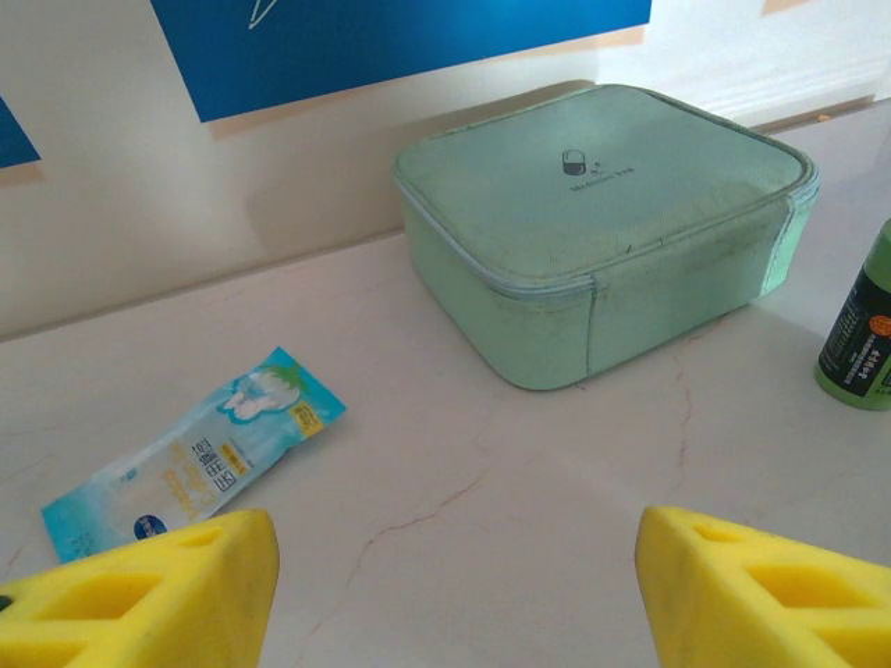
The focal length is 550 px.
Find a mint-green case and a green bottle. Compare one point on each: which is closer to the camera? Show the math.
Mint-green case: at (586, 226), depth ~ 34.4 cm
Green bottle: at (855, 358), depth ~ 31.1 cm
Compare the depths: 31.1 < 34.4
Closer to the camera: green bottle
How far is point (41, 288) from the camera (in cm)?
48.9
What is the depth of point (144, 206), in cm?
47.2
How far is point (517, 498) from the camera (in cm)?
30.8
